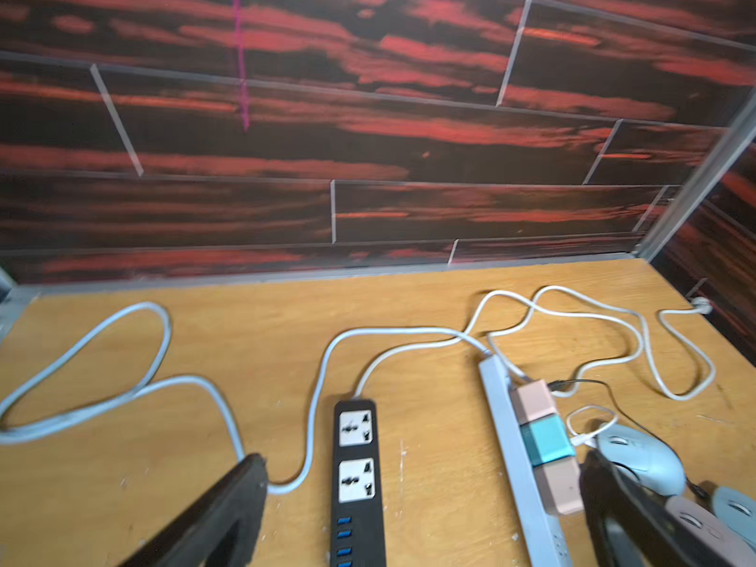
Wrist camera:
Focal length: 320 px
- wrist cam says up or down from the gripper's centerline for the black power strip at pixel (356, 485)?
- Down.
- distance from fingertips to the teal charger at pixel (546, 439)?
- About 295 mm.
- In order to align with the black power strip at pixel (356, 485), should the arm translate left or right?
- Left.
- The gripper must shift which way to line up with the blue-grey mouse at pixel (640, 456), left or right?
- Right.
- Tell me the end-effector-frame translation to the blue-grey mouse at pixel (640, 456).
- Right: 264 mm, down: 250 mm, forward: 189 mm.
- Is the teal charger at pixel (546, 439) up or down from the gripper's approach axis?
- Down.
